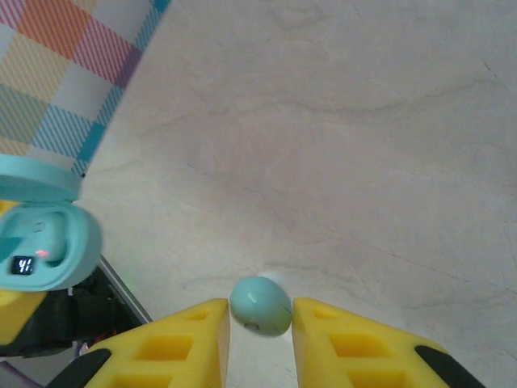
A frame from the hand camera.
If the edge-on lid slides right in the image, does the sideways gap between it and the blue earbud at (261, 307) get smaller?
Yes.
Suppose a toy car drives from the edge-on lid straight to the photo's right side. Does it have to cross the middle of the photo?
Yes.
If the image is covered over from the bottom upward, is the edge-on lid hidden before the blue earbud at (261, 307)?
No.
